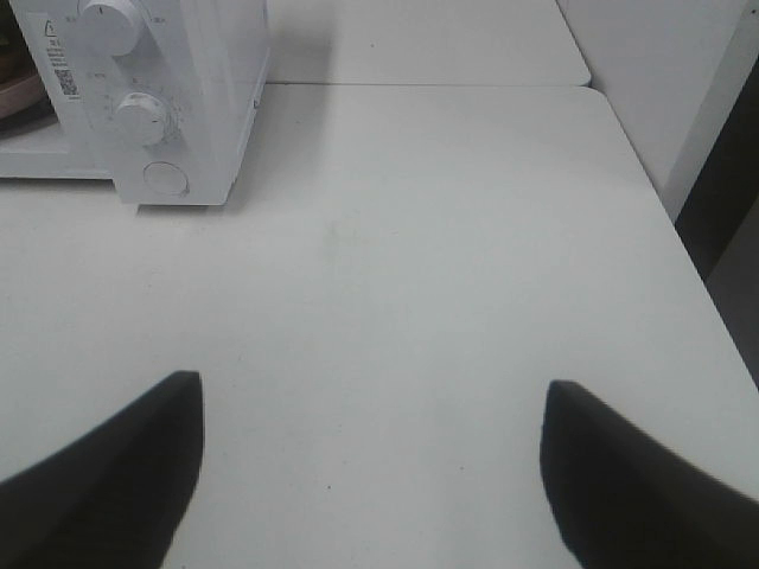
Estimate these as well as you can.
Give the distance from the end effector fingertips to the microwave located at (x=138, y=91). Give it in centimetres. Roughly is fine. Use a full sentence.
The separation between the fingertips and the microwave located at (x=138, y=91) measures 40 centimetres.

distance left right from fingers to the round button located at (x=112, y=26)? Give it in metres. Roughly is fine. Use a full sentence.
The side offset from the fingertips to the round button located at (x=112, y=26) works out to 0.17 metres to the left.

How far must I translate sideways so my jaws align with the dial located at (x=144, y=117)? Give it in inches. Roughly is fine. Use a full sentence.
The side-to-side move that centers the gripper on the dial located at (x=144, y=117) is 7 inches to the left.

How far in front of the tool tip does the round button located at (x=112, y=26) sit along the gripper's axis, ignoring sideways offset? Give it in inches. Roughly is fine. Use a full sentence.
Looking down the gripper's axis, the fingertips are behind the round button located at (x=112, y=26) by 13 inches.

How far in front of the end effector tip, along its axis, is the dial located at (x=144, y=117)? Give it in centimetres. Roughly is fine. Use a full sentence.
To be level with the dial located at (x=144, y=117), the gripper must still advance 35 centimetres.

